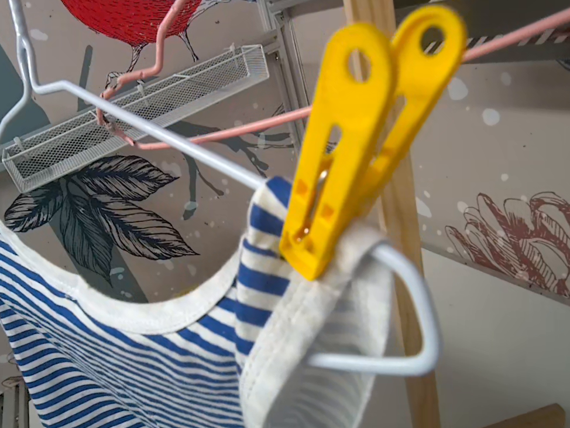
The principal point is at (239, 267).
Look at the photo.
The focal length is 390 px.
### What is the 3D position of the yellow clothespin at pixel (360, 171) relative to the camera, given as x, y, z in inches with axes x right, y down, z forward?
(0.9, -0.7, 3.0)

